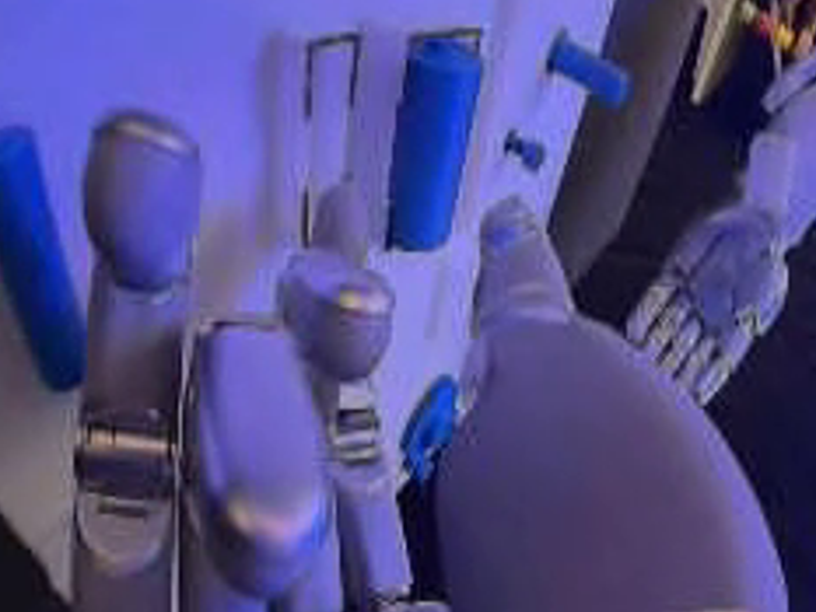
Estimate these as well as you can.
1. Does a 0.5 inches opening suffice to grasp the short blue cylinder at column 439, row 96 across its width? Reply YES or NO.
NO
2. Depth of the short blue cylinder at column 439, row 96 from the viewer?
0.144 metres
